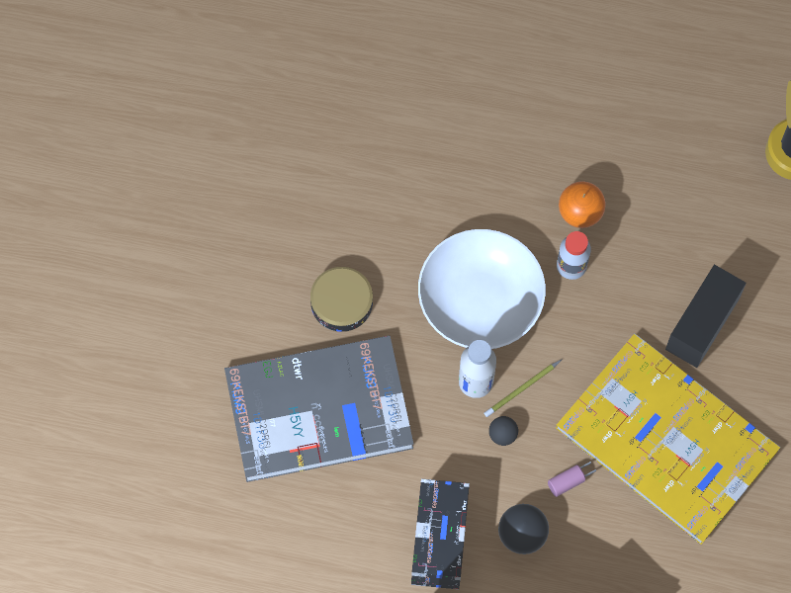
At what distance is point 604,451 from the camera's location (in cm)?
331.4

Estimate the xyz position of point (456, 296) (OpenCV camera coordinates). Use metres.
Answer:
(0.084, -0.001, 3.397)

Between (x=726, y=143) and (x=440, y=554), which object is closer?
(x=440, y=554)

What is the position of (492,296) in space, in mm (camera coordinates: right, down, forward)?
(134, -1, 3398)

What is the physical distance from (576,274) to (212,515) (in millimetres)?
596

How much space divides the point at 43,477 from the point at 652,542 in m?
0.819

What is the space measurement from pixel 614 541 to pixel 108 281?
2.552ft

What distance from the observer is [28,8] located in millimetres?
3539

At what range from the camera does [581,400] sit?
131.36 inches

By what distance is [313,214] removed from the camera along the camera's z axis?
3.439 meters

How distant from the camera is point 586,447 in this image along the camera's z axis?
3316 millimetres

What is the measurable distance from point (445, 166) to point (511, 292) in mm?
208

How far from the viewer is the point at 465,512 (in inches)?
126.89

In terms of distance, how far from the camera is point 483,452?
3.330 m

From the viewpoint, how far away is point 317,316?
3.364m
